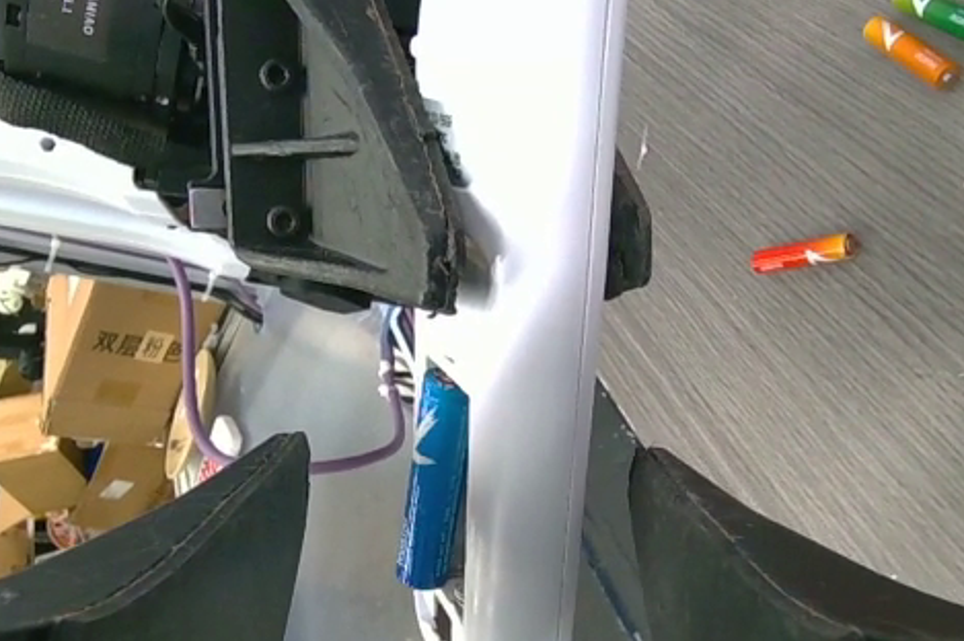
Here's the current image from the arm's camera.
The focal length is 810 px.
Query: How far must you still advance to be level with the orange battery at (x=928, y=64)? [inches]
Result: About 7.4 in, forward only.
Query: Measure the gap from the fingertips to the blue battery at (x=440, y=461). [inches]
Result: Roughly 0.3 in.
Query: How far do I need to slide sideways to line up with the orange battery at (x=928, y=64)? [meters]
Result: Probably 0.165 m to the right.
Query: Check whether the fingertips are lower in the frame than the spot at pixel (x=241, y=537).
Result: No.
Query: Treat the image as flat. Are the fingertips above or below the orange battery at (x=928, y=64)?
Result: In the image, the fingertips are below the orange battery at (x=928, y=64).
